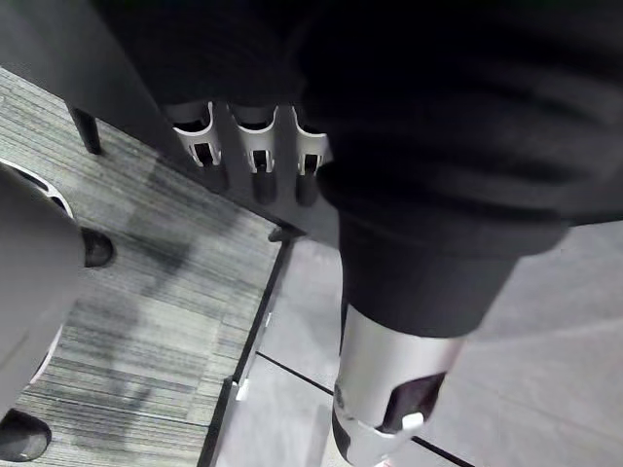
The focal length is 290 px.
> Let me know the depth of point (91, 431). (Unit: centimetres)
50.0 cm
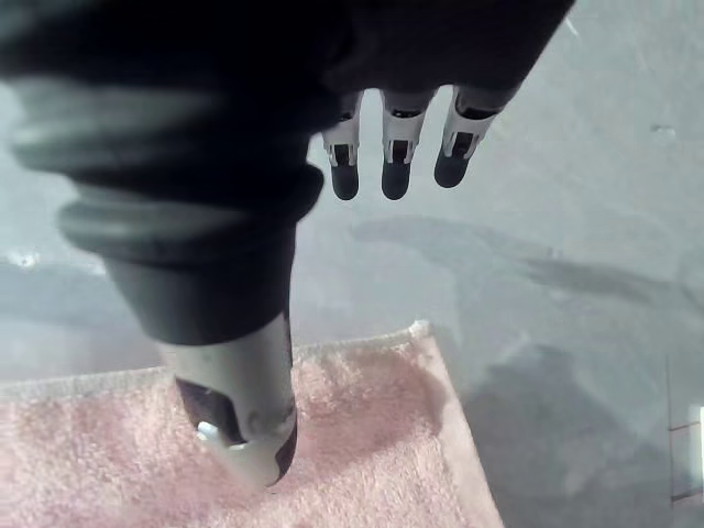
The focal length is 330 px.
> Let me know the depth of point (521, 39). (Unit: centimetres)
6.1 cm
